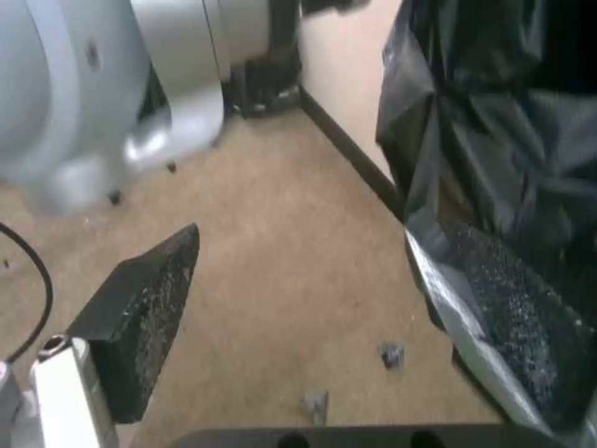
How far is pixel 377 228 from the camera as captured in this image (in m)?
0.724

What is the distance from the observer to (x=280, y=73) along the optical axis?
888mm

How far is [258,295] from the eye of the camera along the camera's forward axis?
2.035ft

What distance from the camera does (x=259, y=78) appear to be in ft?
2.854

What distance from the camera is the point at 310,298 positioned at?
0.626 m

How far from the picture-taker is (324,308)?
618mm

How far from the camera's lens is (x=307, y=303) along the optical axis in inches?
24.47
